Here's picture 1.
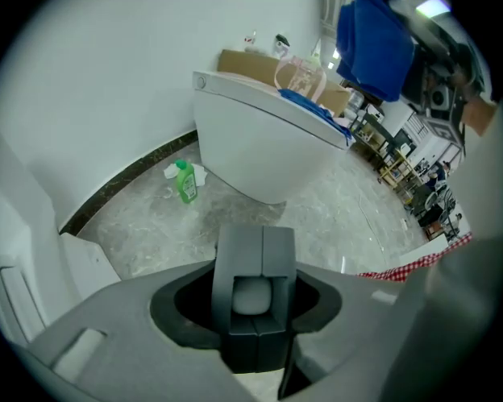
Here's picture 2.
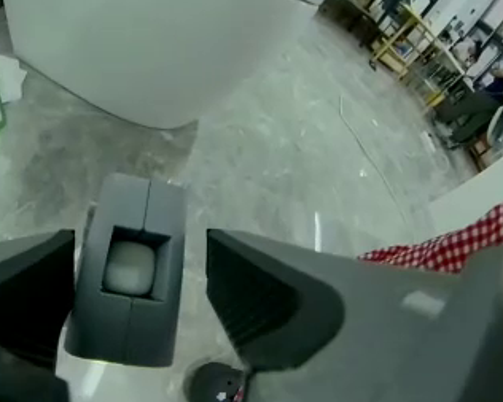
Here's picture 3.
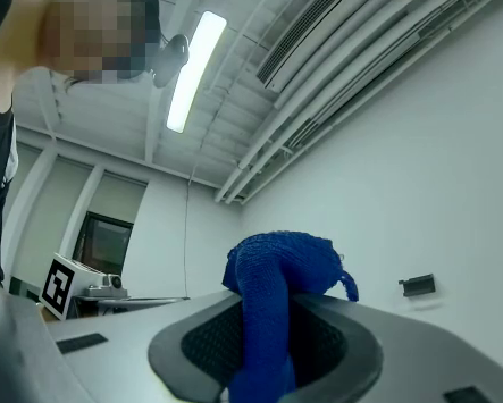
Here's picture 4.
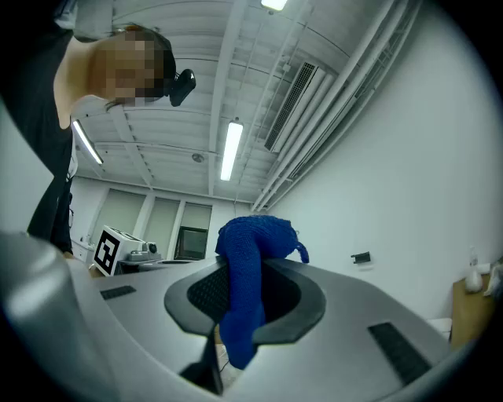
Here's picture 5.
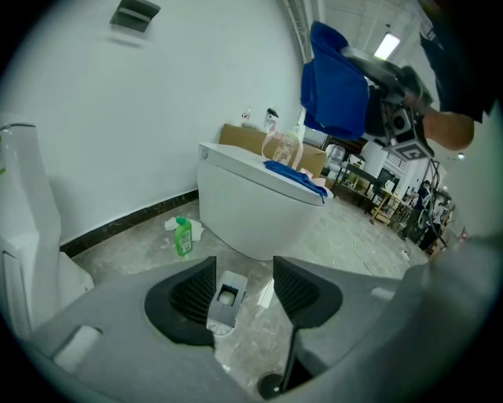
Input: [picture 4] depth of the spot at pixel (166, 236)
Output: It's roughly 2.490 metres from the lens.
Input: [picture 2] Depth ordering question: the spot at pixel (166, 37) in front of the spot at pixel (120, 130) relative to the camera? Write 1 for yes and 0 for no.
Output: 1
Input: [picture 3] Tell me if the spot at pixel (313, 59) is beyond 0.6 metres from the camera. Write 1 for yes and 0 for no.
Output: 1
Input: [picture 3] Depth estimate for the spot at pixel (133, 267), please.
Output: I'd say 1.824 metres.
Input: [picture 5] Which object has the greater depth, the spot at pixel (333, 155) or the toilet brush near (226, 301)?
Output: The spot at pixel (333, 155) is more distant.
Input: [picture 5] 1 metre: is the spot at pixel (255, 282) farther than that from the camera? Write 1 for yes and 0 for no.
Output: 0
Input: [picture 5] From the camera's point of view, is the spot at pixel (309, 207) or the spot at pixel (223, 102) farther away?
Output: The farther one is the spot at pixel (223, 102).
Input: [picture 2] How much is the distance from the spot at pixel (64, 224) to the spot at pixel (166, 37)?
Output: About 0.404 metres.
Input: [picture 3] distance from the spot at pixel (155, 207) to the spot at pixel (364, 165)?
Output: Looks like 2.530 metres.
